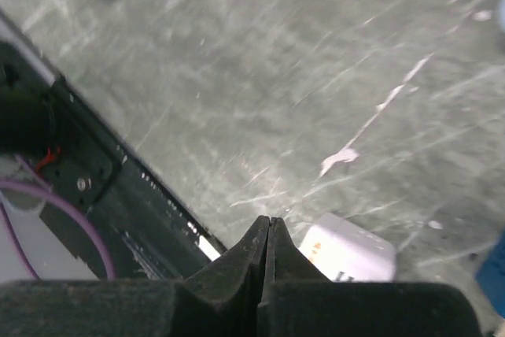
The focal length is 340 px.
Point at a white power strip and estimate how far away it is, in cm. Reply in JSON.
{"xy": [349, 254], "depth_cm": 20.6}
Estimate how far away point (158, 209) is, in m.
0.314
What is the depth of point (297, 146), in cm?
26.9
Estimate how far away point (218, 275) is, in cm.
8.1
